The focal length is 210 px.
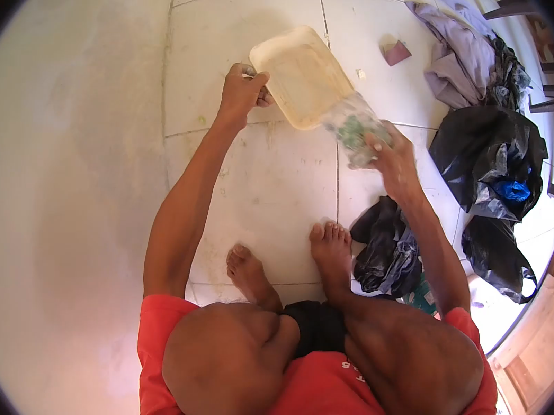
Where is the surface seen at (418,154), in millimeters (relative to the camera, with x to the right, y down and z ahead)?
(342, -131, 424)

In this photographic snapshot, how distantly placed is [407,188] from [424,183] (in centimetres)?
25.3

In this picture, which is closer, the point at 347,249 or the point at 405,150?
the point at 405,150

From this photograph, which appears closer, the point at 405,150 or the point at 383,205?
the point at 405,150

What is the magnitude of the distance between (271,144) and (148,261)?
32.7 centimetres

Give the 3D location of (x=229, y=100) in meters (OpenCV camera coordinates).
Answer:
(-0.070, -0.157, 0.280)

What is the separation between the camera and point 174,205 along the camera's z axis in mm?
233

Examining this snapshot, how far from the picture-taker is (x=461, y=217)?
45.7cm

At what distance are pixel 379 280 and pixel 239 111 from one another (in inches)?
20.35

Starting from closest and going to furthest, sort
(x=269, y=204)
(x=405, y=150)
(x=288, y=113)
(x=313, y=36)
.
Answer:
(x=405, y=150)
(x=313, y=36)
(x=288, y=113)
(x=269, y=204)

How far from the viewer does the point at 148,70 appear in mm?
327

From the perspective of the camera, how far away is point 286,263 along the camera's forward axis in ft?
1.699

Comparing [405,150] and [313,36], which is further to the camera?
[313,36]

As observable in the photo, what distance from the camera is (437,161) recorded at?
0.402 meters

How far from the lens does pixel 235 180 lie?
18.18 inches

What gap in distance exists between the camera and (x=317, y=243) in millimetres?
470

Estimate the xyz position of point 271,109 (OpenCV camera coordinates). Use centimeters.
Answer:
(-1.2, -20.7, 42.0)

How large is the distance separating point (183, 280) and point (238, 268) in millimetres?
247

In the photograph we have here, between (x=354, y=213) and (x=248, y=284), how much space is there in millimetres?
301

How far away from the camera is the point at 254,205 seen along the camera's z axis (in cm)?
48.0

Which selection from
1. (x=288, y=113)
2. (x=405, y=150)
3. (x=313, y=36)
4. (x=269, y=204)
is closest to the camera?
(x=405, y=150)

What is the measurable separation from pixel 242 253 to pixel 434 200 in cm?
52.0

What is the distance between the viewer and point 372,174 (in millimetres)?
448
